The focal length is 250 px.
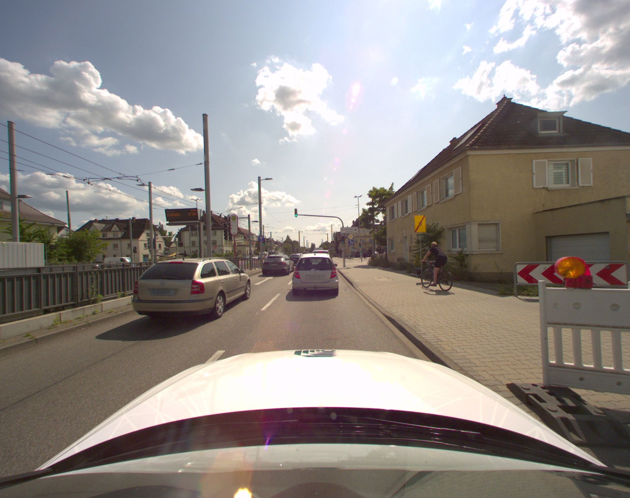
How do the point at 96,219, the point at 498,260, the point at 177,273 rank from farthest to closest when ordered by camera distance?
1. the point at 96,219
2. the point at 498,260
3. the point at 177,273

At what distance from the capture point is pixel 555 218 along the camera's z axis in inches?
443

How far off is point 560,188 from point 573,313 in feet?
45.5

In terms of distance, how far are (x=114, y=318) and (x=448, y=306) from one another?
8.14 metres

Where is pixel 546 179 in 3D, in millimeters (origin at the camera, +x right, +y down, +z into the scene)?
(10940, -3250, 12241)

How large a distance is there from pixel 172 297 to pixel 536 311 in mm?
5594

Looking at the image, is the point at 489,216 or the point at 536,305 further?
the point at 489,216

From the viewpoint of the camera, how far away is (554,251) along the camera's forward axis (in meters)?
11.6

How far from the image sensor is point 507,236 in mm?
12230

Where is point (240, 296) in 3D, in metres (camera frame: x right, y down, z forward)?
(-2.44, 1.55, 8.22)

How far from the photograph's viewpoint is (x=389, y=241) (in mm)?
24905

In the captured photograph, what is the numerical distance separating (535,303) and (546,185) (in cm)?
1348

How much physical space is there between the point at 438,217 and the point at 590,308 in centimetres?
1386

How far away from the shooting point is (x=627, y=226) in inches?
349

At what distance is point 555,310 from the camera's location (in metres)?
2.51

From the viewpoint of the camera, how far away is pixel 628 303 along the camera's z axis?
7.71ft

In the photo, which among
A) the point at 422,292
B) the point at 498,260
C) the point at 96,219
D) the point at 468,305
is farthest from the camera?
the point at 96,219

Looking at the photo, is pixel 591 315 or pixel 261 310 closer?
pixel 591 315

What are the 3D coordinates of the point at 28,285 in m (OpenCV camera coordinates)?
(-5.50, 0.69, 4.75)

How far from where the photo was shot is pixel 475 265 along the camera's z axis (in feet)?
39.2

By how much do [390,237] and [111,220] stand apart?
275ft

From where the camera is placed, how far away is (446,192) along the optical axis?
14.7 metres

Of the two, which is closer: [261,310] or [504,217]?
[261,310]
